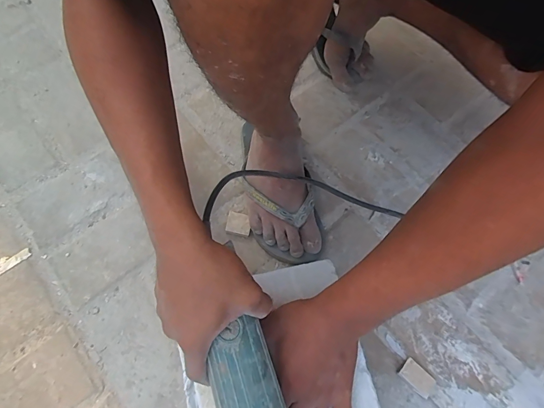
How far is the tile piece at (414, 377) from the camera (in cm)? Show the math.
Edges: (403, 364), (433, 392)
True span ≈ 5.2 cm
Span in the image = √((433 - 403)² + (392 - 364)²) = 41 px
Focal length ≈ 330 px
Depth = focal length × true span / span in the image = 330 × 5.2 / 41 = 41.9 cm
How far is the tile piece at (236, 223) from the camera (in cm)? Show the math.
Edges: (226, 223), (250, 228)
True span ≈ 3.8 cm
Span in the image = √((250 - 226)² + (228 - 223)²) = 25 px
Depth = focal length × true span / span in the image = 330 × 3.8 / 25 = 50.2 cm
